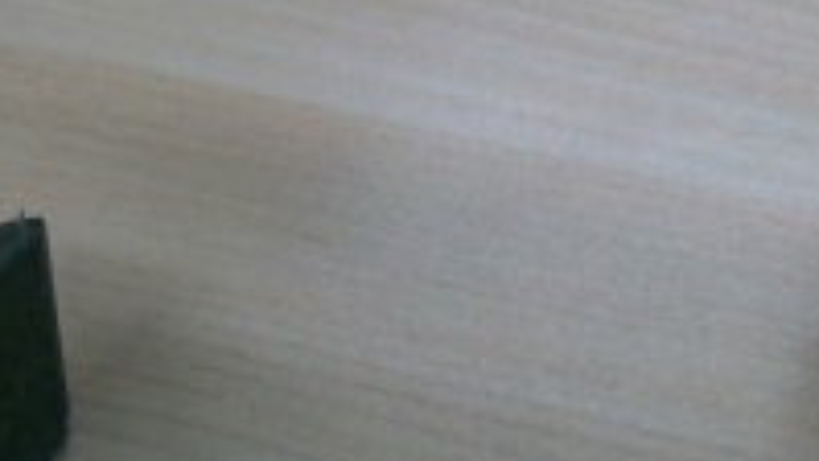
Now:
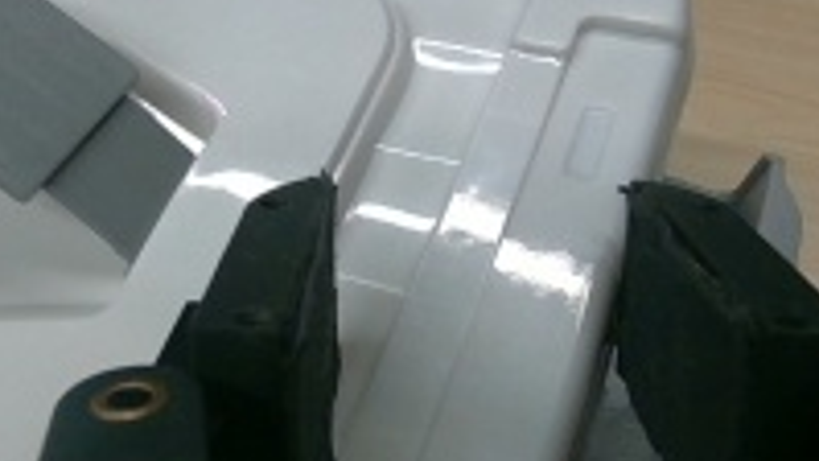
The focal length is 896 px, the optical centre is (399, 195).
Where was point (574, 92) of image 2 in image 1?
out of view
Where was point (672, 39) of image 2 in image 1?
out of view
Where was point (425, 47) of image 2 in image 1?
out of view
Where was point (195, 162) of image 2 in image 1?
out of view
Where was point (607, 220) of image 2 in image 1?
moved
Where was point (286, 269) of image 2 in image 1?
on the gripper
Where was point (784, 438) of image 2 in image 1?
on the gripper
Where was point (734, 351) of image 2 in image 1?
on the gripper
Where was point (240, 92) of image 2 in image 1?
out of view
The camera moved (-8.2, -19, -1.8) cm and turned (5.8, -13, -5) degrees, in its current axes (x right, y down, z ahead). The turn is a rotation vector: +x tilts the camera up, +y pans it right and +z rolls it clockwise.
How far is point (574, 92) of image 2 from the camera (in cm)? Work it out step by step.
Match in image 1: out of view, so can't triangulate
Estimated depth ≈ 12.2 cm
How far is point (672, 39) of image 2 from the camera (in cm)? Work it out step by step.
Match in image 1: out of view, so can't triangulate
Estimated depth ≈ 12.8 cm
